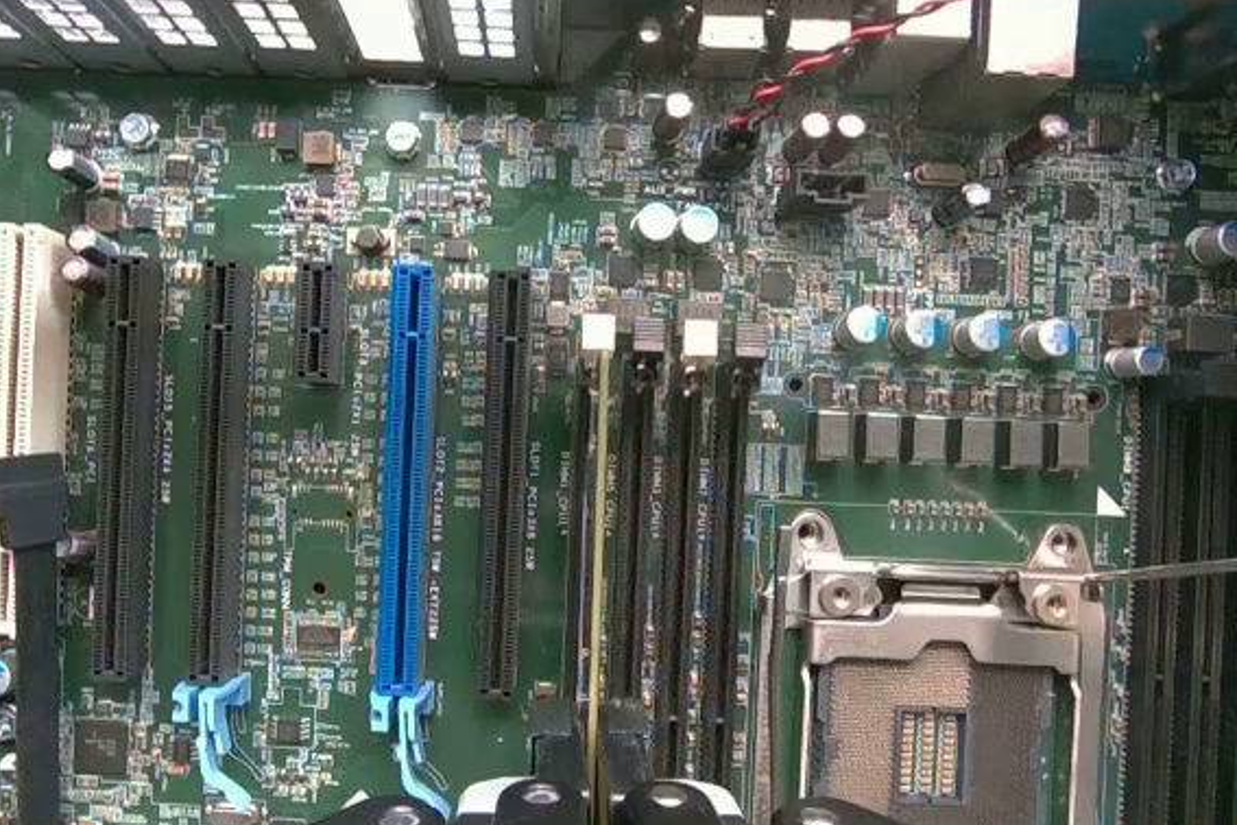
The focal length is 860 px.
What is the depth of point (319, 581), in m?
0.19
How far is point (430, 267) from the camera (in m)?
0.18
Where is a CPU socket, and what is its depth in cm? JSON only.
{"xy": [932, 719], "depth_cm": 18.7}
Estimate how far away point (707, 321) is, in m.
0.17
